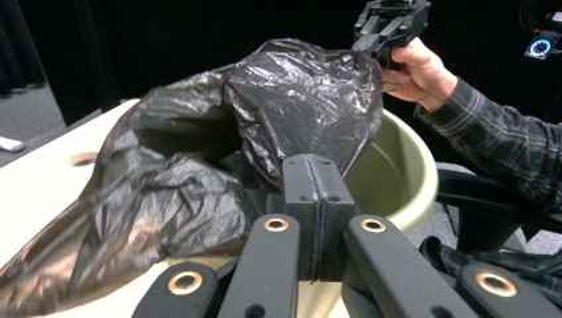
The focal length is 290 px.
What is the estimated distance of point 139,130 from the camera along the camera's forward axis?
0.20 meters

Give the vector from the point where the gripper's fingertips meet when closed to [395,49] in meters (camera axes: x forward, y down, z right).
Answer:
(0.232, -0.140, 0.128)

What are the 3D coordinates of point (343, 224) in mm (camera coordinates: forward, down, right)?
(81, 18, 18)

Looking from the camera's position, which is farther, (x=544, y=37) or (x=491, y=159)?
(x=544, y=37)

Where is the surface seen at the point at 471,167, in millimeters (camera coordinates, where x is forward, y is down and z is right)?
(1469, 43, 977)

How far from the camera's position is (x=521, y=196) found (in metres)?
0.48

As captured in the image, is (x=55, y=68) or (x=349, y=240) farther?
(x=55, y=68)

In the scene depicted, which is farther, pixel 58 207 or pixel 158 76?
pixel 158 76

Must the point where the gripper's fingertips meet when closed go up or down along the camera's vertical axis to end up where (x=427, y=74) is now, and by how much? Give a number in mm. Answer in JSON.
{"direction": "up", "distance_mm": 121}

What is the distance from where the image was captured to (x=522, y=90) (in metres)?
1.18

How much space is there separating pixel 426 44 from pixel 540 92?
47.7 centimetres

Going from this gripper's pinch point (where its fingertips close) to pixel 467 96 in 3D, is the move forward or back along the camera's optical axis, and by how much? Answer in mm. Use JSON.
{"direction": "forward", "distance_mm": 300}

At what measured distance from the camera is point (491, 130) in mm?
425

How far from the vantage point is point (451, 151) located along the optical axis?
145.8 cm

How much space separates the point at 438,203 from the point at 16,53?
289.1 cm

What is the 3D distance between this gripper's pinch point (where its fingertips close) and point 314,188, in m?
0.03

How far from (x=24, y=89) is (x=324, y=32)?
2253mm

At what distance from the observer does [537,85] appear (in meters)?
1.14

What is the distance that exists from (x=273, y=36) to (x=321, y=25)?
0.750 ft

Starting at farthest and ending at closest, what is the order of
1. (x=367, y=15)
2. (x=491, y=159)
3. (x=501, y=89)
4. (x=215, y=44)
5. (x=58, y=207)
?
(x=215, y=44)
(x=501, y=89)
(x=491, y=159)
(x=58, y=207)
(x=367, y=15)

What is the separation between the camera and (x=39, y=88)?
2167 mm

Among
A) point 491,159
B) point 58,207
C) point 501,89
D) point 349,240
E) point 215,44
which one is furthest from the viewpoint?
point 215,44

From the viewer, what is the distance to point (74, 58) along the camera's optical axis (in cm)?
136.9

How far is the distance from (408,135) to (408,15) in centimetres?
17.1

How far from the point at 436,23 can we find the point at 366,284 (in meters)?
1.40

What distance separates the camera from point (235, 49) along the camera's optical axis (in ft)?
4.73

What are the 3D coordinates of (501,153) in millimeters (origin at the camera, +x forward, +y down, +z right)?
(437, -10, 338)
